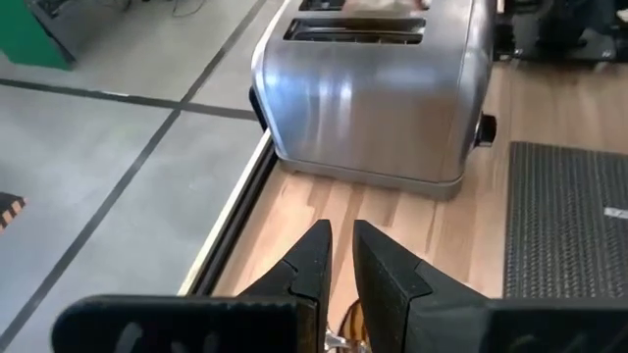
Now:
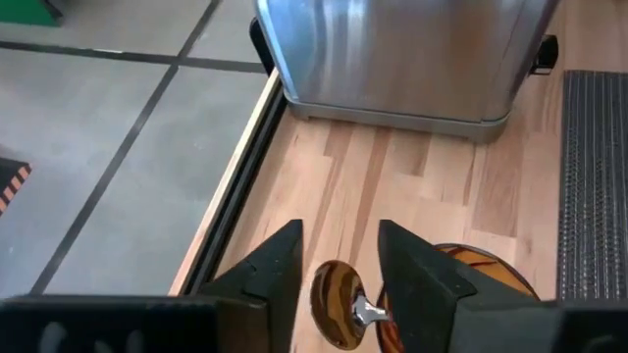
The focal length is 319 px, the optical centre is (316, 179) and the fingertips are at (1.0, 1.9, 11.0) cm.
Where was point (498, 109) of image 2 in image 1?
[452, 173]
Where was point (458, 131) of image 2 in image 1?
[421, 190]
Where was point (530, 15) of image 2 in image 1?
[464, 104]
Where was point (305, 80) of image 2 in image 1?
[295, 142]
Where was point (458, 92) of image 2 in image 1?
[418, 159]
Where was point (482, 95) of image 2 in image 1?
[438, 161]
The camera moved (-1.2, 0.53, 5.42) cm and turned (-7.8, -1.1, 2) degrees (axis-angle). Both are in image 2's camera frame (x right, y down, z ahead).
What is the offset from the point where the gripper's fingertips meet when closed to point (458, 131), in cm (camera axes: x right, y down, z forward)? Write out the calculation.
Match in image 1: (421, 190)
Lens distortion: small
Corrected for the turn = (421, 190) rotated by (7.8, 1.1, -2) degrees = (428, 143)
Shift in x = 428 - 458 = -30 px
Pixels from centre = 428 - 316 = 112 px
Depth = (focal length · move right - pixels from centre · move ahead) / shift = (319 · (-1.2) - 112 · 5.42) / (-30) = (-382.8 - 607.04) / (-30) = -989.84 / (-30) = 33.0 cm
Right of the camera ≈ 14.9 cm
Down from the camera ≈ -5.0 cm
From the fingertips = (right, down, depth) - fingertips = (14.9, -5.0, 33.0) - (1.0, 1.9, 11.0) = (13.9, -6.9, 22.0) cm
If I closed now, would that point be between the fingertips? no
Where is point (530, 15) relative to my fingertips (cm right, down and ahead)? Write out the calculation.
Match in image 1: (464, 104)
Lens distortion: small
Corrected for the turn = (464, 104) rotated by (7.8, 1.1, -2) degrees = (475, 50)
Shift in x = 475 - 530 = -55 px
Pixels from centre = 475 - 316 = 159 px
Depth = (focal length · move right - pixels from centre · move ahead) / shift = (319 · (-1.2) - 159 · 5.42) / (-55) = (-382.8 - 861.78) / (-55) = -1244.58 / (-55) = 22.6 cm
Right of the camera ≈ 15.4 cm
Down from the camera ≈ -11.9 cm
From the fingertips = (right, down, depth) - fingertips = (15.4, -11.9, 22.6) - (1.0, 1.9, 11.0) = (14.4, -13.8, 11.6) cm
If I closed now, would that point be between the fingertips? no
